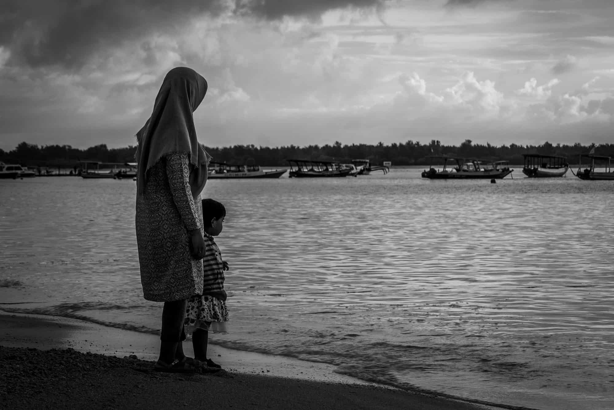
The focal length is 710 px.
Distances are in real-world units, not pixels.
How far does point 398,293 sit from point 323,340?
3.20 metres

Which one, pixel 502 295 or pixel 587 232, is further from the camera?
pixel 587 232

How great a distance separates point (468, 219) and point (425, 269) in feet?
50.6

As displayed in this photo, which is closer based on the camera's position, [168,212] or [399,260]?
[168,212]

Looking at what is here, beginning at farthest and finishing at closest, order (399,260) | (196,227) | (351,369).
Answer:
(399,260), (351,369), (196,227)

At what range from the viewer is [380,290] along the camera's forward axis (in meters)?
10.5

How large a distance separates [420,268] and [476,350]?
243 inches

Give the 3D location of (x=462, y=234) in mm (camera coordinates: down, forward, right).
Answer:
(868, 20703, 4541)

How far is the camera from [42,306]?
914 cm

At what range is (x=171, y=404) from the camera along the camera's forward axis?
4.29 metres

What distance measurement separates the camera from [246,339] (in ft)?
24.1

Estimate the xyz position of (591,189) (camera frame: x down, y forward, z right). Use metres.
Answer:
(-1.55, 70.44, 28.21)

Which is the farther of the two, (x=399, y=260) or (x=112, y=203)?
(x=112, y=203)

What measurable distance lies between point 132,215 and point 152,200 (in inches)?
1061

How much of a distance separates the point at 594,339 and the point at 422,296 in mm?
2960

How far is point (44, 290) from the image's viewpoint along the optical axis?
10.5 meters

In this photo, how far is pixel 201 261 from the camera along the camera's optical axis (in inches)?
193

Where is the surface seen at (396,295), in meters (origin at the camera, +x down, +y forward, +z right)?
(1.28, 10.09, 1.27)

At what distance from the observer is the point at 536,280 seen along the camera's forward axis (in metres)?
11.5

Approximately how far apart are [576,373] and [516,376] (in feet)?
1.76

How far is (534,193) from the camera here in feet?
201

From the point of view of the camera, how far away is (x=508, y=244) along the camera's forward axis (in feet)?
58.3

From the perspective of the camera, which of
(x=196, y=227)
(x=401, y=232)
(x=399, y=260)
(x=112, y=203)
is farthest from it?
(x=112, y=203)
